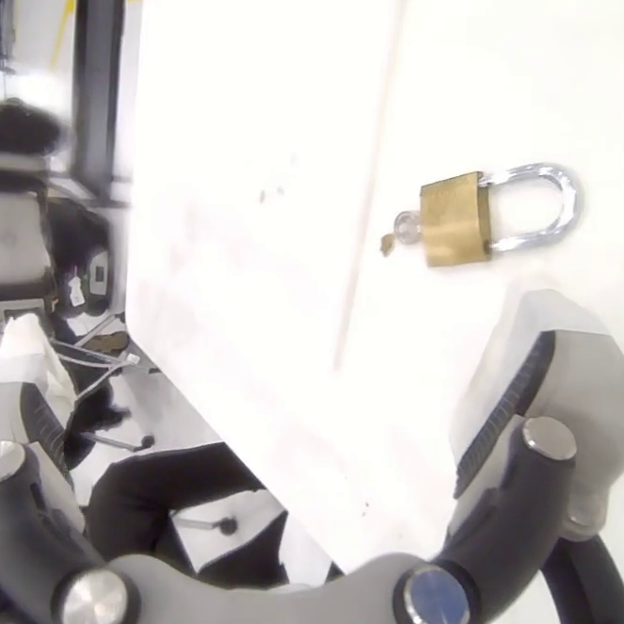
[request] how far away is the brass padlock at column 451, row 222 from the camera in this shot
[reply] The brass padlock at column 451, row 222 sits about 232 mm away.
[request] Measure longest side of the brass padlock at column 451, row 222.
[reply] About 99 mm.
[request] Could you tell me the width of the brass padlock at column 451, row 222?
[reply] Somewhere near 44 mm.
